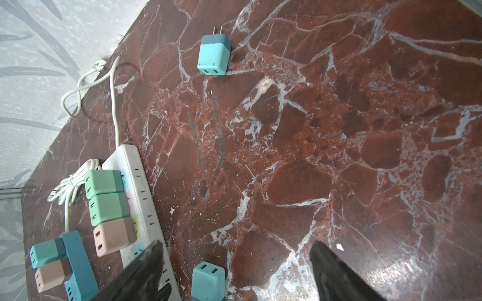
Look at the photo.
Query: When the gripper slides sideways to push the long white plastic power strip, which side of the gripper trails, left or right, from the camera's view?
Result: Right
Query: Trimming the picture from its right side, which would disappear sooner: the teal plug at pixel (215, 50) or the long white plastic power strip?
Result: The teal plug
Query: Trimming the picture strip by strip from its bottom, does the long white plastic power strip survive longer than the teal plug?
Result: No
